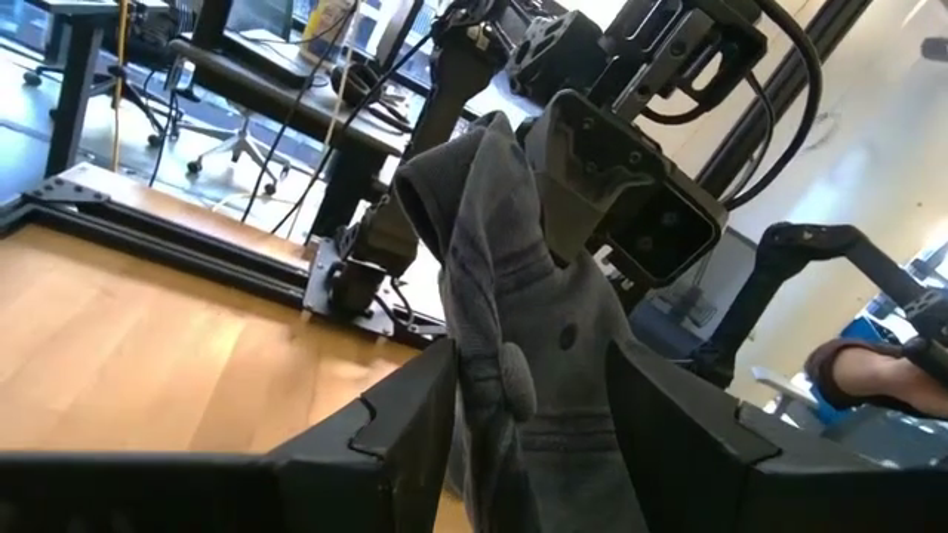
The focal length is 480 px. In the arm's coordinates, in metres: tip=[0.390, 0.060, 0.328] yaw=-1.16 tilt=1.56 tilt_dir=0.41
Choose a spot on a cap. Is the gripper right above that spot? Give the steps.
Cap: pixel (520, 311)
Where the gripper would land: (514, 366)
Offset right in the image ≈ 0.004 m
Offset up in the image ≈ 0.031 m
Image right, in the arm's axes = (cos(yaw), sin(yaw)) = (cos(-1.16), sin(-1.16)) = (0.399, -0.917)
Image up, in the arm's axes = (-sin(yaw), cos(yaw)) = (0.917, 0.399)
Move = offset right × image right + offset up × image up = 0.004 × (0.399, -0.917) + 0.031 × (0.917, 0.399) = (0.030, 0.009) m
Target = tip + move = (0.390, 0.060) + (0.030, 0.009) = (0.420, 0.069) m
Length of the move = √(0.030² + 0.009²) = 0.031 m
Lined up (within 0.02 m)? 0.031 ≥ 0.02, so no
